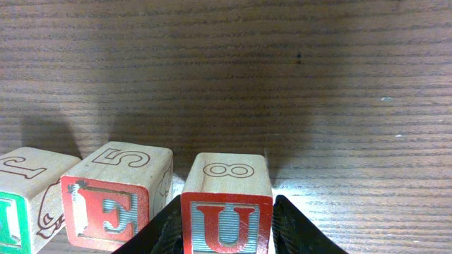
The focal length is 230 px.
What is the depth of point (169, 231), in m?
0.072
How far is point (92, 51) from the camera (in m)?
0.090
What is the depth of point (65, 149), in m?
0.105
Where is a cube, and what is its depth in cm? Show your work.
Pixel: (227, 198)
Edges: (181, 203), (272, 202)
Size in the image = sqrt((272 - 181)^2 + (203 - 202)^2) = 91 px
Physical size ≈ 2.9 cm
Distance = focal length * physical size / size in the image = 230 * 2.9 / 91 = 7.3 cm
